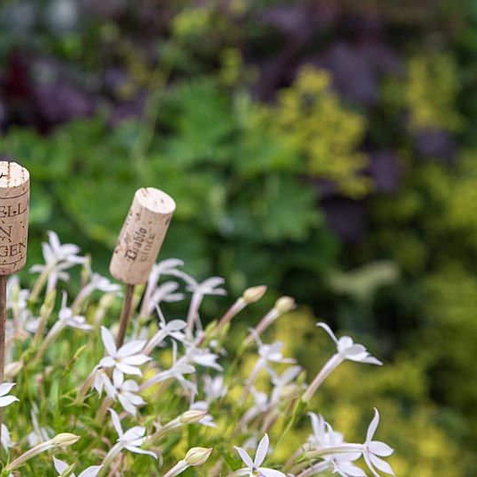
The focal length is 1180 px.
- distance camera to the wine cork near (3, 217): 50.9 cm
